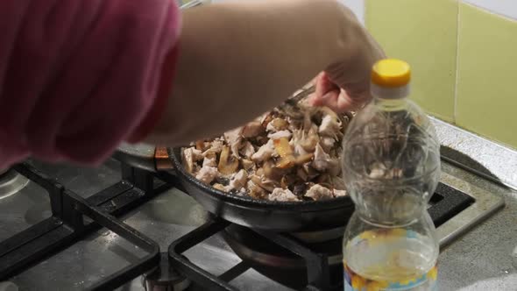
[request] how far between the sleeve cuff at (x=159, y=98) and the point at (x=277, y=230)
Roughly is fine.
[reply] 0.5 m
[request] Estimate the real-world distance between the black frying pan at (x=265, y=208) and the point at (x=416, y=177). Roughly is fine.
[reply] 0.2 m
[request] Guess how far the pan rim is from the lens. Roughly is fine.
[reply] 1.7 m
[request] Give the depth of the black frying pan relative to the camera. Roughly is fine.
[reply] 1.7 m
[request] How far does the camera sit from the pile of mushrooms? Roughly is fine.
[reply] 1.8 m
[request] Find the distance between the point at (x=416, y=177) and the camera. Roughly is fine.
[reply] 1.7 m
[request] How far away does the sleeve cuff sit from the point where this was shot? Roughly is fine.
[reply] 1.2 m
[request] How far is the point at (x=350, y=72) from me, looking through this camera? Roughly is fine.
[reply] 1.4 m
